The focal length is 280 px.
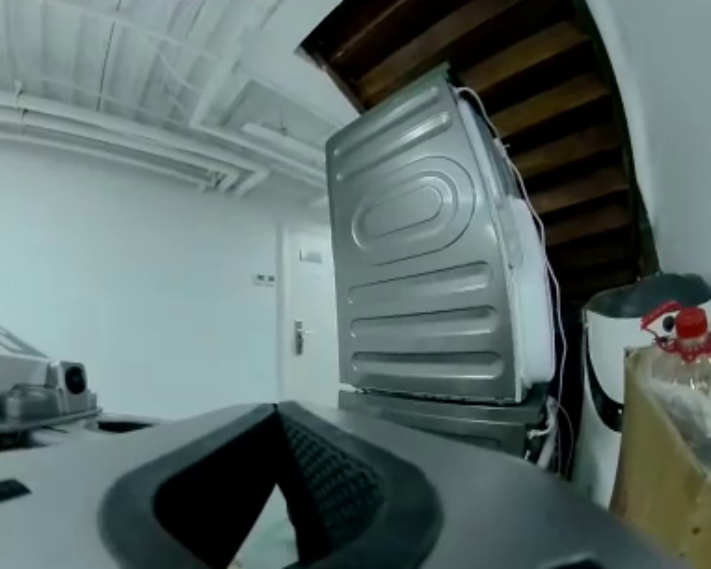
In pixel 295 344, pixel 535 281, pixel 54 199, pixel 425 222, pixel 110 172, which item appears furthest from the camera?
pixel 295 344

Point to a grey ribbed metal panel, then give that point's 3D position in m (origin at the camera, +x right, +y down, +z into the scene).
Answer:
(440, 263), at (0.187, -0.046, 0.629)

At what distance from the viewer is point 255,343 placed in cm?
215.1

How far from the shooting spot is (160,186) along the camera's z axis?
1662mm

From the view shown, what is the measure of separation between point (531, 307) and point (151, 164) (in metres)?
2.134

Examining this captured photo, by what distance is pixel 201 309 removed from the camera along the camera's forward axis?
1.832 m

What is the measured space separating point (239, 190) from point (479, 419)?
2.207 m

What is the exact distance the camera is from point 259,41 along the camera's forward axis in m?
0.965

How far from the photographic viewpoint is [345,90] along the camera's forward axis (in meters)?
1.287

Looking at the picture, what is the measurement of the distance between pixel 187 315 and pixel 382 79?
6.263ft

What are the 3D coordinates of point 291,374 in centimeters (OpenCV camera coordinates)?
(-53.9, 80.1, 237.7)

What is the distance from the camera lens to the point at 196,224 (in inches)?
73.39

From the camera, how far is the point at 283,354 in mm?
2343

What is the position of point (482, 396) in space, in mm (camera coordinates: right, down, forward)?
(259, 221, 547)

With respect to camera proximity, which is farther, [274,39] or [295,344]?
[295,344]

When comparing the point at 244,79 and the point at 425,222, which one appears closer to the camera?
the point at 425,222

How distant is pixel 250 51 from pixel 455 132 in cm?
106.3

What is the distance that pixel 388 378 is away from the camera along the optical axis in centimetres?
68.6
